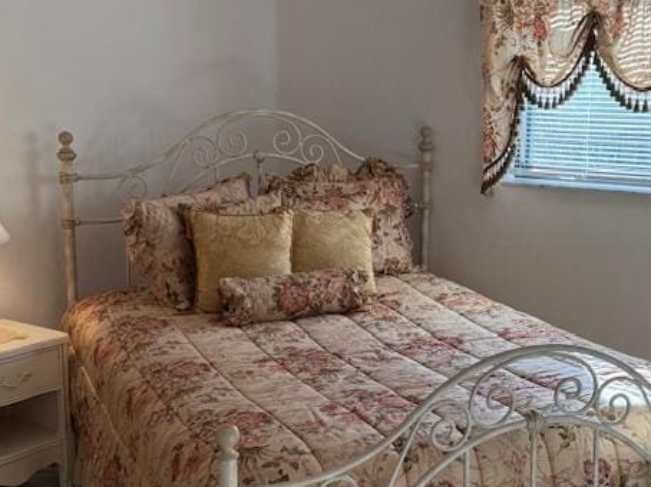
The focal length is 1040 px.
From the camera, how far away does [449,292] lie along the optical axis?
3766 mm

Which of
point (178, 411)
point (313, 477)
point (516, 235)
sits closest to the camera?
point (313, 477)

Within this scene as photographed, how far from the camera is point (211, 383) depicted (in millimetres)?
2786

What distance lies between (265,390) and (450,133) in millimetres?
1851

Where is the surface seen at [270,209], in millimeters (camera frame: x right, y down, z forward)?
(-196, -120, 3732)

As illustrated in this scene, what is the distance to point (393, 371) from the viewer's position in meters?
2.84

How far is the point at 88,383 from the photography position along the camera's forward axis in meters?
3.44

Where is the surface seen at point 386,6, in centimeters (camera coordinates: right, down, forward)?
(25, -97, 430)

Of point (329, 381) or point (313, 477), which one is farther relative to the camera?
point (329, 381)

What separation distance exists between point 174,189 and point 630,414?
7.66 feet

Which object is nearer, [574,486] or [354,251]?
[574,486]

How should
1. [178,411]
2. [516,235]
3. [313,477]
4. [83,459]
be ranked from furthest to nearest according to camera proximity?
[516,235] > [83,459] > [178,411] > [313,477]

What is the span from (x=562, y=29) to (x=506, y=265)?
0.96 metres

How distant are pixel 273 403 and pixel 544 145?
1896 mm

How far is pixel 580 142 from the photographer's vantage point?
3909mm

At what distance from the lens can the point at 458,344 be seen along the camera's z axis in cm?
311

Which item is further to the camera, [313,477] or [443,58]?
[443,58]

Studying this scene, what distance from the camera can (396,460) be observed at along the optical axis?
223cm

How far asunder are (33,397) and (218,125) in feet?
4.59

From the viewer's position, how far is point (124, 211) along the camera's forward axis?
369 cm

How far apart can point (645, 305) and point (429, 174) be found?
1.04 meters

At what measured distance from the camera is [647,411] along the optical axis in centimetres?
247

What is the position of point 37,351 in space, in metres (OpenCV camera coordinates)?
(-0.93, 0.35, 3.42)
